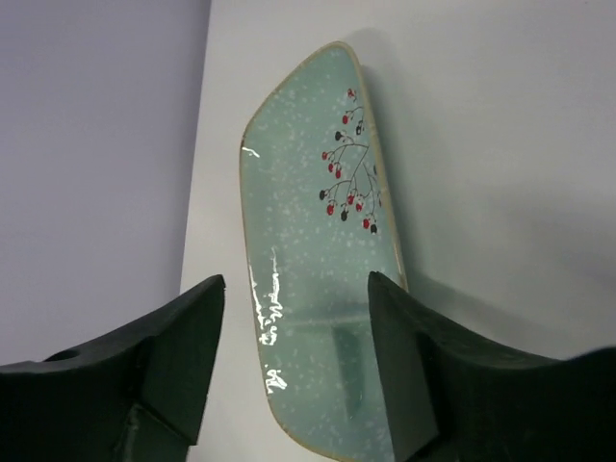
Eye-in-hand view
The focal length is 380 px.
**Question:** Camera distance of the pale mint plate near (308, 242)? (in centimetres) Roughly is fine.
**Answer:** 22 centimetres

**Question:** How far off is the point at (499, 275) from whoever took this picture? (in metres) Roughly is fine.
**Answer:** 0.15 metres

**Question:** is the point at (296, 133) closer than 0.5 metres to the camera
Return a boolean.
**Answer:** true

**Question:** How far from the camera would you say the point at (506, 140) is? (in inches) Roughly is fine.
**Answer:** 6 inches

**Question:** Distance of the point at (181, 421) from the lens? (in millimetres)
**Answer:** 100 millimetres

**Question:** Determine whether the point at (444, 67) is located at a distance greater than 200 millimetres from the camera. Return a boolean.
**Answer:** false

